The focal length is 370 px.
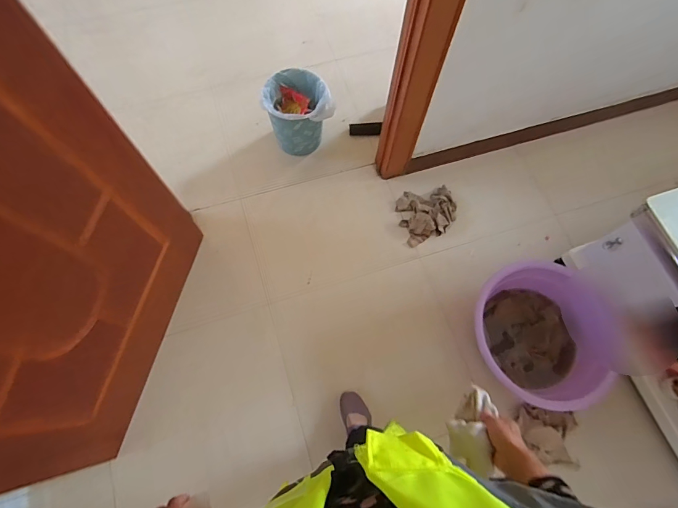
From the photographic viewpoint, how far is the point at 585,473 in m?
1.25

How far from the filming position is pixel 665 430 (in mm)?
1219

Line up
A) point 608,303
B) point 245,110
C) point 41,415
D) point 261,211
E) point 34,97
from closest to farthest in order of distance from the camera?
1. point 34,97
2. point 41,415
3. point 608,303
4. point 261,211
5. point 245,110

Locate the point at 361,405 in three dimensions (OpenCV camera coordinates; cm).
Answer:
(7.3, 49.8, 122.4)

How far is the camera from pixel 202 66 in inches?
75.79

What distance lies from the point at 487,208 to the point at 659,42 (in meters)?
0.82

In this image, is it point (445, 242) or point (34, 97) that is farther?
point (445, 242)

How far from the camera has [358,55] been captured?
1.81 meters

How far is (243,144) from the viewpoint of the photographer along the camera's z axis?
1.65 meters

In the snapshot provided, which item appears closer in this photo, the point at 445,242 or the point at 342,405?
the point at 342,405

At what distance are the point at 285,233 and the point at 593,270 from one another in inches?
43.37

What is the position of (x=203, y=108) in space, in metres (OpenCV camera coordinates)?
(-0.653, -0.699, 1.798)

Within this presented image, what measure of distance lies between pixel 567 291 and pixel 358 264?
738mm

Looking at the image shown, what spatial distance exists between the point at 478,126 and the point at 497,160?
16.8 cm

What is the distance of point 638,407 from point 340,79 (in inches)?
69.48

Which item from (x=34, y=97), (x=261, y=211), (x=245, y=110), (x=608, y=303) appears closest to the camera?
(x=34, y=97)

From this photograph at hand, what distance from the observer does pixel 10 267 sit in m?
0.72

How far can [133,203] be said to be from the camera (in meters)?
0.98

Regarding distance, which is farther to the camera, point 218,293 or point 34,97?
point 218,293

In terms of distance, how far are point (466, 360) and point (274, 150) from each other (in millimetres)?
1174

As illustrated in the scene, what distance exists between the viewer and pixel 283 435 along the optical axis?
1.24 metres

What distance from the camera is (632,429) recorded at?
1257 millimetres

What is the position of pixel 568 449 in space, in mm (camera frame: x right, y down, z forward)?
(795, 677, 1294)
